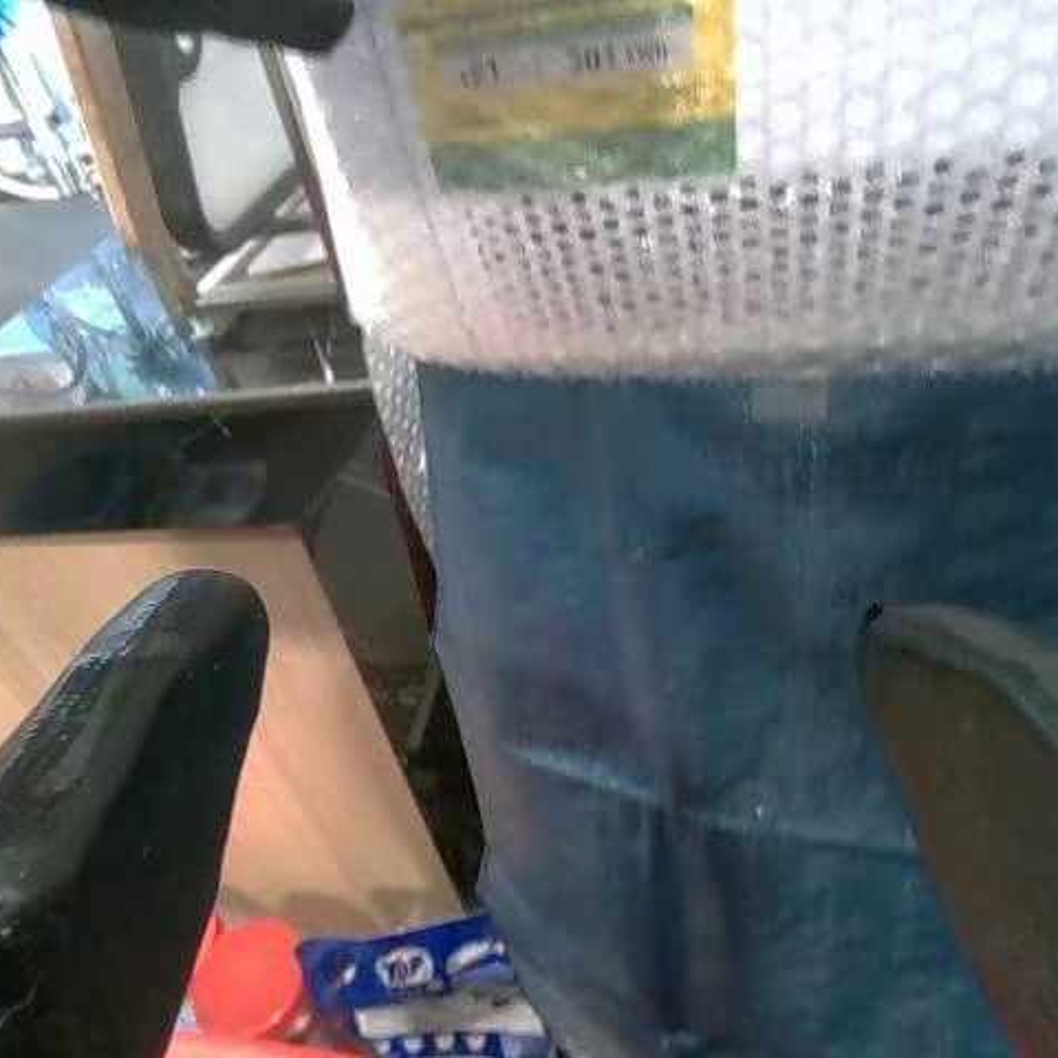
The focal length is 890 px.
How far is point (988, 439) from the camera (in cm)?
26.0
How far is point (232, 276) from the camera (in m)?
0.550
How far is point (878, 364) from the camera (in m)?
0.254
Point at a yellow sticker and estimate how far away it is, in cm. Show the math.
Pixel: (558, 89)
Opposite edges: (419, 93), (735, 93)
Size in pixels = 735 - 419 = 316 px
True size ≈ 8.2 cm
Distance from the camera = focal length × true size / size in pixels = 890 × 8.2 / 316 = 23.1 cm
